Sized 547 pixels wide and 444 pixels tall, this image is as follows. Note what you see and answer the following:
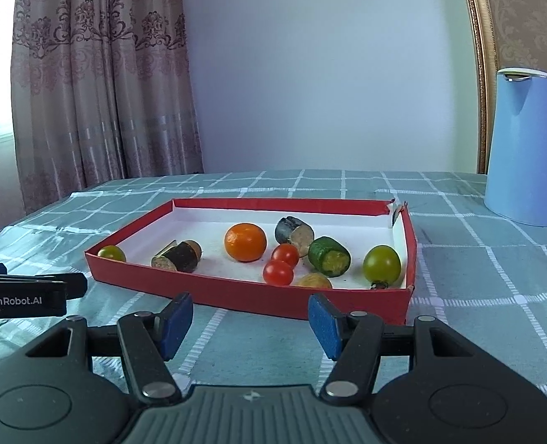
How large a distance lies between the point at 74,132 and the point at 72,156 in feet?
0.283

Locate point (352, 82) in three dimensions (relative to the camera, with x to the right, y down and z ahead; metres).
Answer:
(0.297, -0.512, 1.045)

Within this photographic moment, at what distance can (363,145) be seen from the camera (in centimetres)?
111.4

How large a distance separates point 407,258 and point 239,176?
0.496 metres

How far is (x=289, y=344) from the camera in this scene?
0.208 metres

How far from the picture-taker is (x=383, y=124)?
41.29 inches

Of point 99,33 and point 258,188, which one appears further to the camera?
point 99,33

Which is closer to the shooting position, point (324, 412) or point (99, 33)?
point (324, 412)

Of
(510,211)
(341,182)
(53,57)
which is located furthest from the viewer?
(53,57)

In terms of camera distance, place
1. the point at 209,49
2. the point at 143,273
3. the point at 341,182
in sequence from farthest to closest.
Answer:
1. the point at 209,49
2. the point at 341,182
3. the point at 143,273

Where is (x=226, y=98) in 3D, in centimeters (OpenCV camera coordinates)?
(-20.5, -55.1, 130.5)

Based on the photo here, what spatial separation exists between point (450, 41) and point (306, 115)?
2.098ft

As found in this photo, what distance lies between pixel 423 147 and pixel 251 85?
733 mm

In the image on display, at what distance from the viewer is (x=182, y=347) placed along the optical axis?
0.206 metres

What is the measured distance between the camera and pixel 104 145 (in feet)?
3.230

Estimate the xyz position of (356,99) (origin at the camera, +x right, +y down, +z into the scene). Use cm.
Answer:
(31.3, -45.0, 106.1)

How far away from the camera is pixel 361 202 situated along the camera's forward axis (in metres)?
0.374

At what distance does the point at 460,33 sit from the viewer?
2.547 feet

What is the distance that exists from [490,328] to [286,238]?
8.32 inches

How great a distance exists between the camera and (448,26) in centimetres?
78.8

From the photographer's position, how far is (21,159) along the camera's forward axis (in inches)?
28.35

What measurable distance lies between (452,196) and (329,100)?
0.763 m

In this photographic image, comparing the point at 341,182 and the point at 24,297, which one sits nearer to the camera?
the point at 24,297
